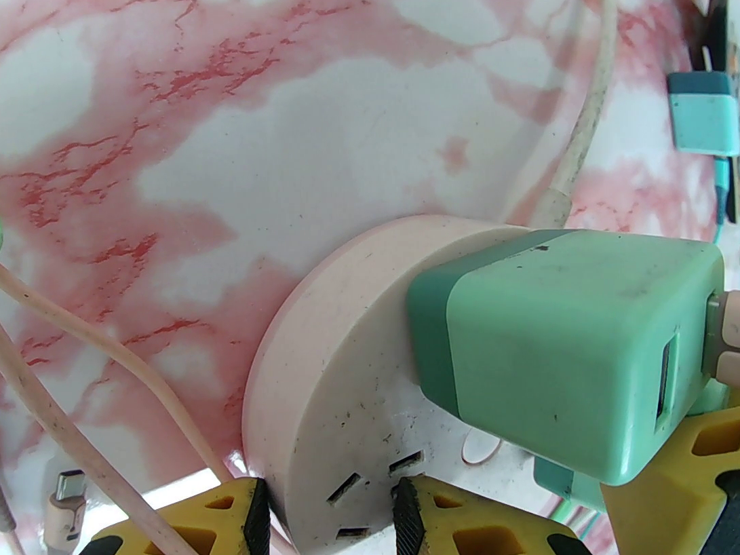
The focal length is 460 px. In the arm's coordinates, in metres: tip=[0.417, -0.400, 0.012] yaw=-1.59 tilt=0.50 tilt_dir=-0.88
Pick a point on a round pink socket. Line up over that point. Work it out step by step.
Round pink socket: pixel (330, 355)
Going straight down, the gripper lands at: (306, 481)
Gap right in the picture ≈ 0.000 m
Gap up in the picture ≈ 0.033 m
Picture right, in the arm's axes = (cos(yaw), sin(yaw)) = (cos(-1.59), sin(-1.59)) = (-0.019, -1.000)
Picture up, in the arm's axes = (-sin(yaw), cos(yaw)) = (1.000, -0.019)
Move = gap right × picture right + gap up × picture up = 0.000 × (-0.019, -1.000) + 0.033 × (1.000, -0.019) = (0.033, -0.001) m
New position = tip + move = (0.417, -0.400) + (0.033, -0.001) = (0.450, -0.401) m
Length of the move = √(0.033² + (-0.001)²) = 0.033 m
Already lined up (within 0.02 m)? 0.033 ≥ 0.02, so no
